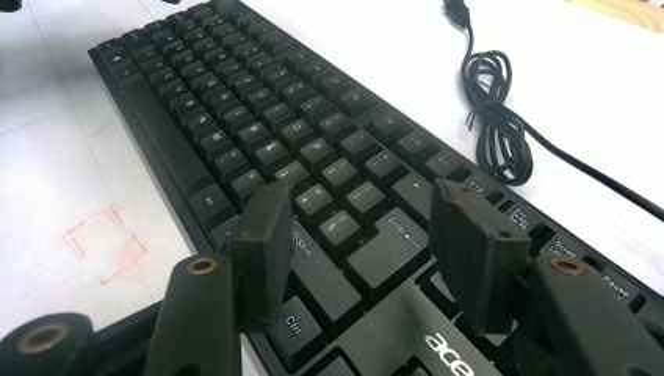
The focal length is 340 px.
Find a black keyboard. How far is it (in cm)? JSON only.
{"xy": [248, 115], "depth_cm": 19.4}
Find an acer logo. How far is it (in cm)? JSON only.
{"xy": [450, 356], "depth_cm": 11.7}
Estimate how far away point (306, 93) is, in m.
0.201
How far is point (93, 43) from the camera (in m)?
0.297
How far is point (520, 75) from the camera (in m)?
0.239
